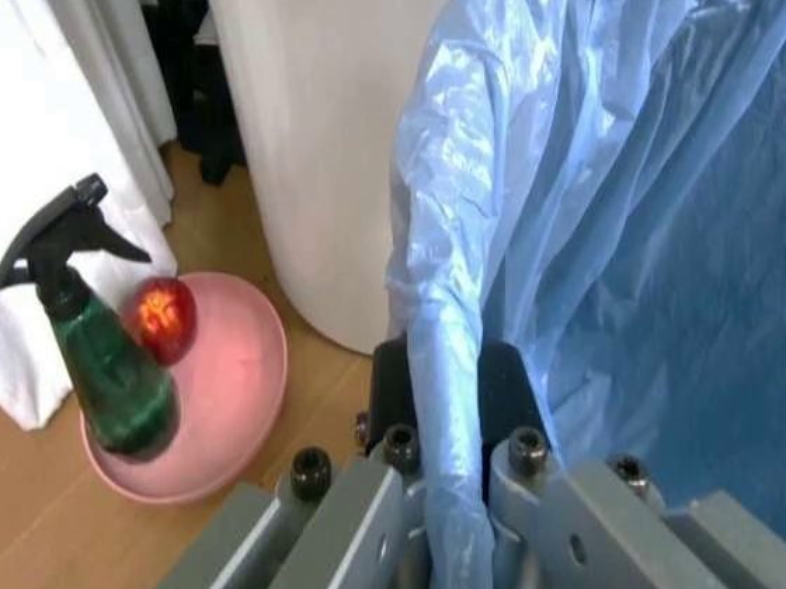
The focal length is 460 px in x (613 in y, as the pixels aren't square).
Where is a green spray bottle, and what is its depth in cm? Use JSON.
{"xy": [125, 391], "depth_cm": 41.3}
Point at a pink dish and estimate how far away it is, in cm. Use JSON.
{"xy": [230, 376], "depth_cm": 51.5}
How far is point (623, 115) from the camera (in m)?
0.171
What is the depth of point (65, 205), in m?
0.316
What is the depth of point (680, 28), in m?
0.167
